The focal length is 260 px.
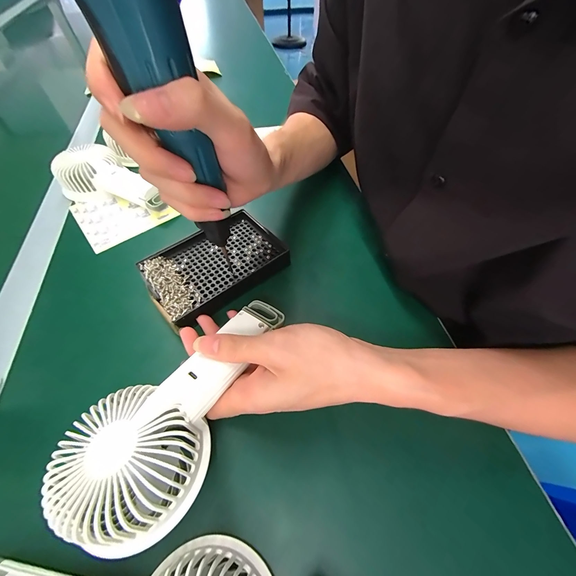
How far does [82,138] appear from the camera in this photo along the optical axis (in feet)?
1.61

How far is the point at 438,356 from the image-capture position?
19.3cm

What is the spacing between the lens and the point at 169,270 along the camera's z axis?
0.28 meters

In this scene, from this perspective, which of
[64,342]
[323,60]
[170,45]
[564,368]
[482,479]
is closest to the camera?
[170,45]

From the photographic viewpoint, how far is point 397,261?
246mm

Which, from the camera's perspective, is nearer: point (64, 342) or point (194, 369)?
point (194, 369)

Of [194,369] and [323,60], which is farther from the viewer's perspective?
[323,60]

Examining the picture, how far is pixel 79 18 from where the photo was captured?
1.22 m

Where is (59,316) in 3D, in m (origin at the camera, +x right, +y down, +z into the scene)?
(-0.234, 0.029, 0.269)

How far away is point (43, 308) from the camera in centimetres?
27.1

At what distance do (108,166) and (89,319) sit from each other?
0.22 metres

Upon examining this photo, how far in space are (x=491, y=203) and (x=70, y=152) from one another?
1.596 ft

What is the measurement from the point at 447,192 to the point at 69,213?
17.42 inches

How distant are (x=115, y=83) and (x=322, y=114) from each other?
0.25 metres

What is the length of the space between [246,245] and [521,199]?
236mm

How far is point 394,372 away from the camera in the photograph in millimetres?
170

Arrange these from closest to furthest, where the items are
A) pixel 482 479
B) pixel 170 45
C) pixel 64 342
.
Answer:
pixel 170 45
pixel 482 479
pixel 64 342

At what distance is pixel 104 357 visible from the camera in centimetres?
25.2

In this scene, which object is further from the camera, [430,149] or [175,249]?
[175,249]

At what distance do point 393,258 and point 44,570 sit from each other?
0.33m

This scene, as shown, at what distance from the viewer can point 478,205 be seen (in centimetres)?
18.3

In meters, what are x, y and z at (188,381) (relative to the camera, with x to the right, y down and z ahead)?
(-0.070, 0.066, 0.186)

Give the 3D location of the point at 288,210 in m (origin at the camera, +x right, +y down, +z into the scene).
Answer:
(0.000, -0.106, 0.361)
